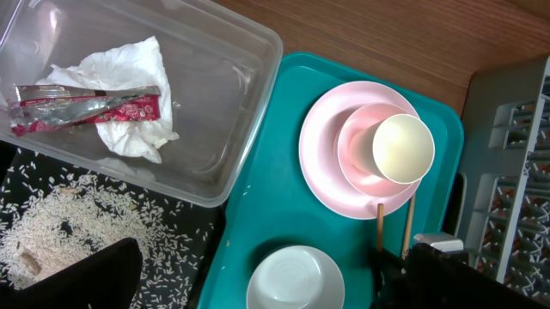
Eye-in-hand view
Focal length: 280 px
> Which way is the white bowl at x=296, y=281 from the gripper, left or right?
Right.
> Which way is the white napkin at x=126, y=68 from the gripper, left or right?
Left.
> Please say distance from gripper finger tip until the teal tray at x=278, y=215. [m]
0.284 m.
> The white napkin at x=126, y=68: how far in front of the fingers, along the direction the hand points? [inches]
10.2 in.
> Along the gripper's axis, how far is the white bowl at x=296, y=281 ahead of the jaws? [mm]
190 mm.
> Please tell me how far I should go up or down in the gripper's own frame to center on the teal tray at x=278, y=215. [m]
0.166 m down.
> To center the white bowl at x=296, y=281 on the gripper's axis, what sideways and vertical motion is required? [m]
0.028 m to the right / 0.245 m down.
